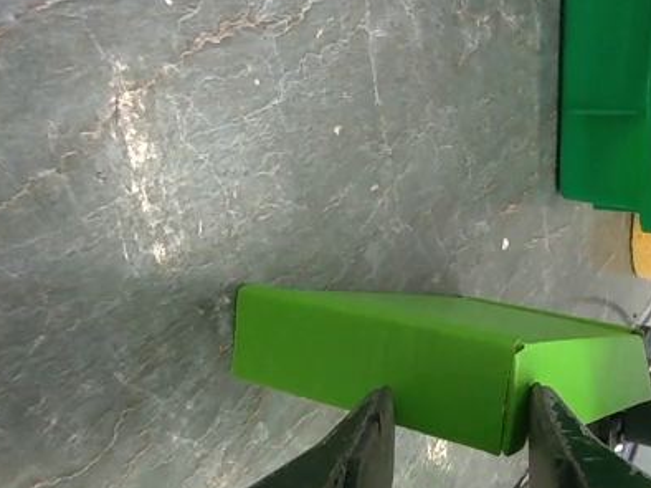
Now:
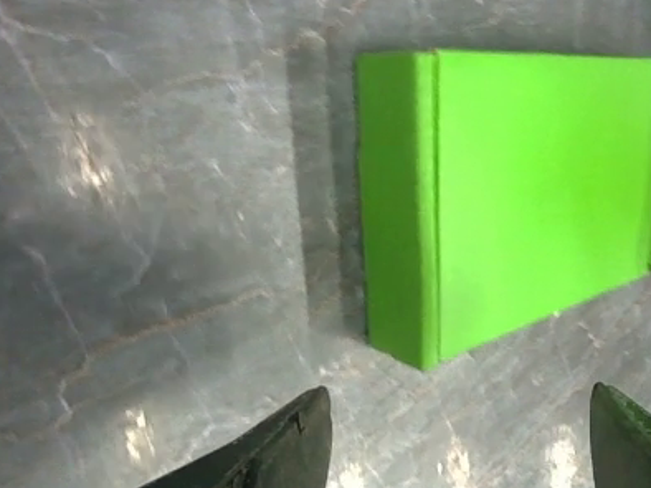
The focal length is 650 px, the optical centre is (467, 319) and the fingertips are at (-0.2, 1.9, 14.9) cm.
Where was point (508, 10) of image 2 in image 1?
[291, 86]
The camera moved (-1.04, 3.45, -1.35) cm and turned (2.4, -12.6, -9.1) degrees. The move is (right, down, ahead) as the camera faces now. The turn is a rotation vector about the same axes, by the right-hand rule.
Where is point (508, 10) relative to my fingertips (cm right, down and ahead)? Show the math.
In image 1: (291, 86)
Lens distortion: small
Without the rotation = (291, 86) rotated by (-2.4, 12.6, 9.1) degrees = (474, 110)
Parallax in y = 110 - 10 = 100 px
Pixels from centre = 110 - 319 = -209 px
Depth = (focal length × move down - pixels from centre × move ahead) / parallax = (650 × 3.45 - (-209) × (-1.35)) / 100 = (2242.5 - 282.15) / 100 = 1960.35 / 100 = 19.6 cm
Right of the camera = (x - centre x) × depth / focal length = (508 - 467) × 19.6 / 650 = 1.2 cm
Down from the camera = (y - centre y) × depth / focal length = (10 - 319) × 19.6 / 650 = -9.3 cm
Offset = (right, down, depth) - fingertips = (1.2, -9.3, 19.6) - (-0.2, 1.9, 14.9) = (1.4, -11.2, 4.7) cm
If I closed now, would that point be between the fingertips? no
